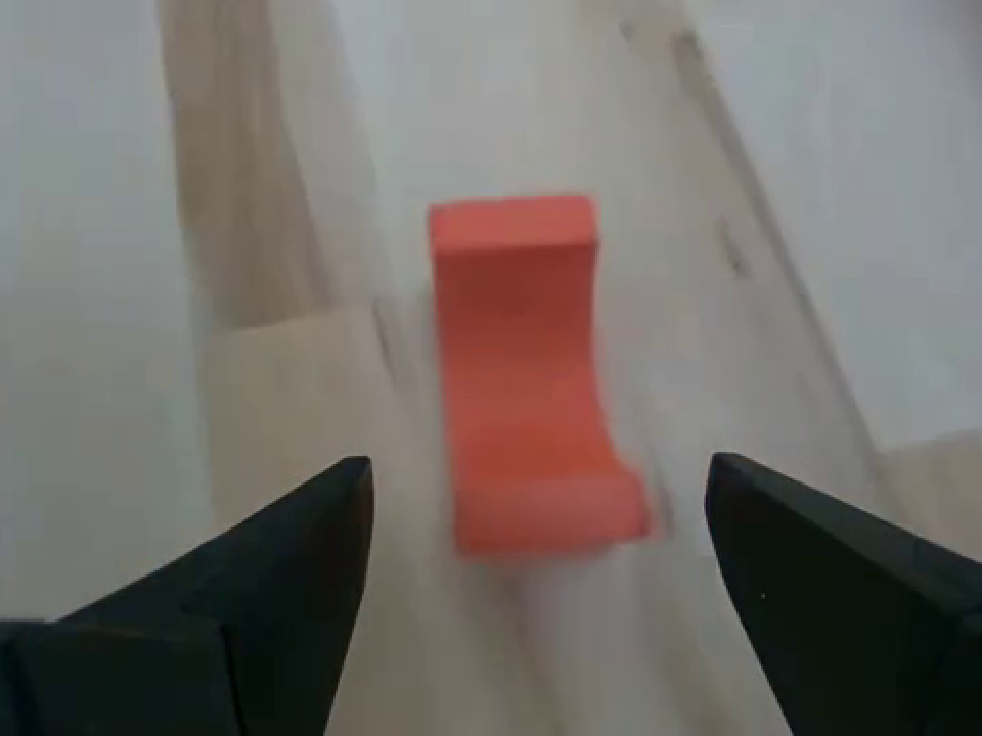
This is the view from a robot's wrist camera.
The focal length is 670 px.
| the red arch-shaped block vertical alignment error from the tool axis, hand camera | 14 mm up |
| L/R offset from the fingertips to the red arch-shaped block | 3 mm left |
